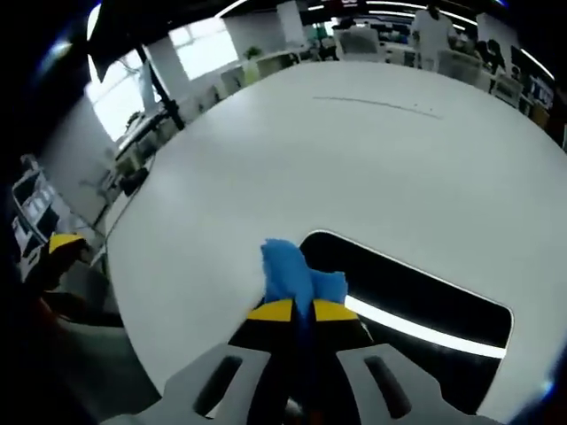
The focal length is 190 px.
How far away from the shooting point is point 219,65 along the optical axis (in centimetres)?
338.7

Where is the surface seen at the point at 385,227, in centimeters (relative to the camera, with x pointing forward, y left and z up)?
(14.8, -8.0, -1.0)

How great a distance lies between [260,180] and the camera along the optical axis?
0.225 metres

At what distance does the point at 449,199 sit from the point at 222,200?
0.262 metres

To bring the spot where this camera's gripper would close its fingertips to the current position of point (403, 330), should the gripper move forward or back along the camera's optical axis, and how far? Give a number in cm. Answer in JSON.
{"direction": "back", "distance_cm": 3.3}

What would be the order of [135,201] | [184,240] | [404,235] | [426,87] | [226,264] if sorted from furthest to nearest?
1. [426,87]
2. [135,201]
3. [184,240]
4. [226,264]
5. [404,235]

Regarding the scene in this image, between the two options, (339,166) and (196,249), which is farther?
(339,166)

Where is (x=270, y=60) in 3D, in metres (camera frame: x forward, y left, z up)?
(2.694, 0.461, 3.076)

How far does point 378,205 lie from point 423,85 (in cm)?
52.7

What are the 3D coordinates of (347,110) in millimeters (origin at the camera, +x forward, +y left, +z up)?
(293, -99, 197)

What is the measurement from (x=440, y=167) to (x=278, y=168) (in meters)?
0.206

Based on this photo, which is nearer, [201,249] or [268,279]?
[268,279]

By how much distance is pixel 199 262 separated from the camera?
17.4cm

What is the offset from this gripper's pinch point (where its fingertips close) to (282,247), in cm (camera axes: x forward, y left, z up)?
(0.1, 2.0, 3.4)

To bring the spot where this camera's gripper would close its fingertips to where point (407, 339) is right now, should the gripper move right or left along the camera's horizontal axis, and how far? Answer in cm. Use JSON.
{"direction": "right", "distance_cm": 6.7}

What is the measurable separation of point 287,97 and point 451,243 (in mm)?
460

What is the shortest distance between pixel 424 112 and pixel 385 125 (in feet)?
0.396

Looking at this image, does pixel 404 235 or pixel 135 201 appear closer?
pixel 404 235

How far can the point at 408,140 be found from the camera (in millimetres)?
210

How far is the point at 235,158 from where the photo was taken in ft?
0.898

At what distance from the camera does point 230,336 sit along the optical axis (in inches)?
4.88

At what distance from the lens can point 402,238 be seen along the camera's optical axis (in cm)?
13.8

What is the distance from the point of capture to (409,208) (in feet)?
0.500

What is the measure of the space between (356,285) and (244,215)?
13.2 cm

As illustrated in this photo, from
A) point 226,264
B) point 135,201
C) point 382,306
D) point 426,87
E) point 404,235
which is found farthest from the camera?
point 426,87

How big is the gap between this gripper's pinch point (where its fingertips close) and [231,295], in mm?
69

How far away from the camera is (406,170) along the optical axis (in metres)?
0.180
